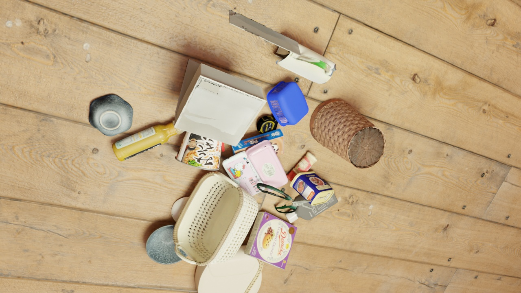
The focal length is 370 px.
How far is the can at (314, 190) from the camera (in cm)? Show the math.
Opposite edges: (296, 174), (327, 201)
Actual size ≈ 12.6 cm
Size in pixels = √((327 − 296)² + (201 − 174)²) = 41 px
Depth = focal length × actual size / size in pixels = 370 × 12.6 / 41 = 113.7 cm
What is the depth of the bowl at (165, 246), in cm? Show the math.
Opposite edges: (161, 226), (169, 264)
Actual size ≈ 11.6 cm
Size in pixels = √((169 − 161)² + (264 − 226)²) = 39 px
Depth = focal length × actual size / size in pixels = 370 × 11.6 / 39 = 110.1 cm
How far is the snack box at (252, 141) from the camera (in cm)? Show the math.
Opposite edges: (232, 146), (283, 146)
Actual size ≈ 15.0 cm
Size in pixels = 283 − 232 = 51 px
Depth = focal length × actual size / size in pixels = 370 × 15.0 / 51 = 108.8 cm
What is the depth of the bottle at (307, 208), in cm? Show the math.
Opposite edges: (286, 213), (333, 205)
Actual size ≈ 15.9 cm
Size in pixels = √((333 − 286)² + (213 − 205)²) = 48 px
Depth = focal length × actual size / size in pixels = 370 × 15.9 / 48 = 122.6 cm
